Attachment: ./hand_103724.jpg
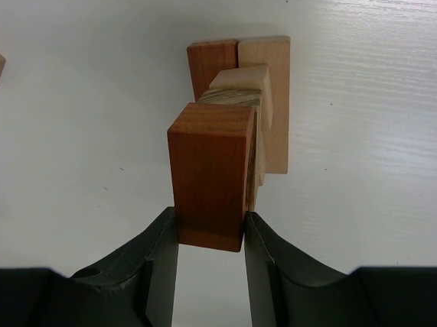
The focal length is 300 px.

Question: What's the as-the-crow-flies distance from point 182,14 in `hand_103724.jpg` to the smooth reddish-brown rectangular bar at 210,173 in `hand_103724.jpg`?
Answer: 4.7 inches

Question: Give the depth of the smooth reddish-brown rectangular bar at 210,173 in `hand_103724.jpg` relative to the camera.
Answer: 4.6 inches

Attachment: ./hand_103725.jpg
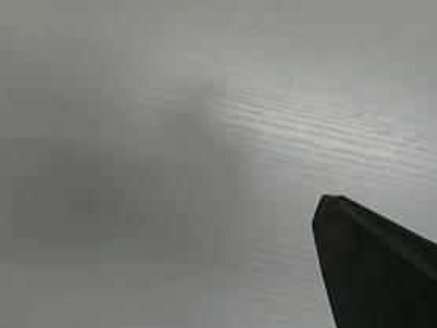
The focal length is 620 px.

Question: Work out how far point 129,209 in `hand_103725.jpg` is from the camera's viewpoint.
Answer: 14.5 inches

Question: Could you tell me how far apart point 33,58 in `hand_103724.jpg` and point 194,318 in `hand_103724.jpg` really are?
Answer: 12.8 inches

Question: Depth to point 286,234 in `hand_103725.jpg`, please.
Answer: 14.7 inches

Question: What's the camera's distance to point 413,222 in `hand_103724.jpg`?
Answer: 9.0 inches

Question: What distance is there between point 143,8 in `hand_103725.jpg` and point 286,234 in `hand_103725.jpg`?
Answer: 6.2 inches

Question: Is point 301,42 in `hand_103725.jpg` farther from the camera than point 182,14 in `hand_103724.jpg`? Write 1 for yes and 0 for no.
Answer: 1

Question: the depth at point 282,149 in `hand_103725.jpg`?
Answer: 14.5 inches

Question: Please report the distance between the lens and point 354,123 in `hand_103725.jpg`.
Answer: 14.5 inches

